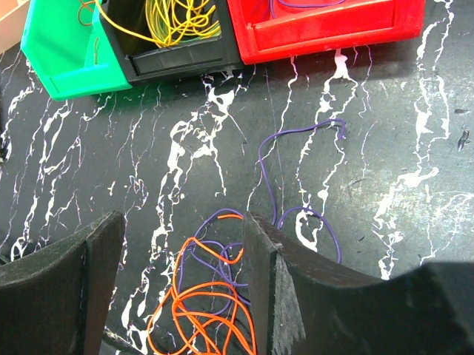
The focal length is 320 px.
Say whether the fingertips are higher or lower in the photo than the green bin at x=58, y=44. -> lower
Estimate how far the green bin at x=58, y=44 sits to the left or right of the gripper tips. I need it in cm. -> left 15.1
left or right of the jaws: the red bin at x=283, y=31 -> right
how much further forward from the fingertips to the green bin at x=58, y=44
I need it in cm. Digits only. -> 28.3
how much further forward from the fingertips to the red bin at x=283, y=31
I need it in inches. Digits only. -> 5.9
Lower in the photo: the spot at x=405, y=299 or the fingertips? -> the spot at x=405, y=299
